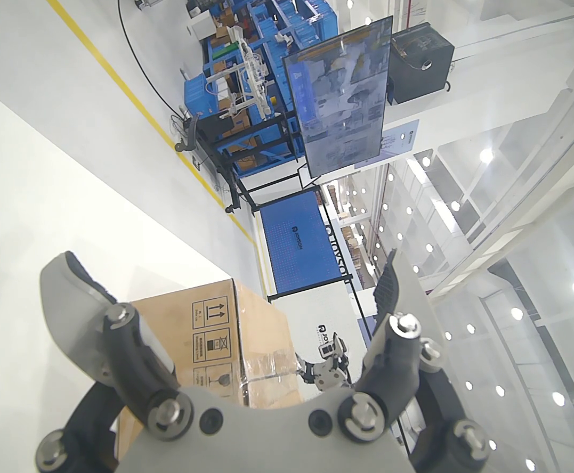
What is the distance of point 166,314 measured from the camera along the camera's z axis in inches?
12.39

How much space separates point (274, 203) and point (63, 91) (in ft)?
10.706

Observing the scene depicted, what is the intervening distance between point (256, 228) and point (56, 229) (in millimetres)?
3834

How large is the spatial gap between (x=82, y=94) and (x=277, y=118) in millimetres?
1667

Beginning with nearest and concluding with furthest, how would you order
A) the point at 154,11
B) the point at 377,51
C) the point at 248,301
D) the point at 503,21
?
the point at 248,301
the point at 377,51
the point at 154,11
the point at 503,21

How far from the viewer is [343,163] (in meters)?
3.043

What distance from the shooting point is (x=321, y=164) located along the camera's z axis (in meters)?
2.934

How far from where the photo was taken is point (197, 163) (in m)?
2.470

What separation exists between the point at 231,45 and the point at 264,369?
15.158 ft

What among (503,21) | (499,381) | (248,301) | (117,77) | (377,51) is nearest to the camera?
(248,301)

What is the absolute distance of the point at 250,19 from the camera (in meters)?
4.015

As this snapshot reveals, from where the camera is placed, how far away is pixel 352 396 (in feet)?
0.206

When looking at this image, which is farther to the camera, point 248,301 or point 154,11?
point 154,11

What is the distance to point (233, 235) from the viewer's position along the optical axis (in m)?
2.955

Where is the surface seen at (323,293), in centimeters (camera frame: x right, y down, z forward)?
(46.5, 73.9, 332.2)

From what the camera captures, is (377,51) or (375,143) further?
(375,143)

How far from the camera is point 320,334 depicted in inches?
121.82

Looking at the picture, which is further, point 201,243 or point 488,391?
point 488,391

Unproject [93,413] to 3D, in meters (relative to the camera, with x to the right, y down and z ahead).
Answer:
(-0.057, 0.052, 0.066)

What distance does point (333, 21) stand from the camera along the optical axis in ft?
12.007

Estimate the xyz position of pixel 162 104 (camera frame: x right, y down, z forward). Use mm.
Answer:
(-1065, -1132, 2096)

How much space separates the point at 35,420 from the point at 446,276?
6.206m

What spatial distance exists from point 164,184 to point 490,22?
16.186 ft
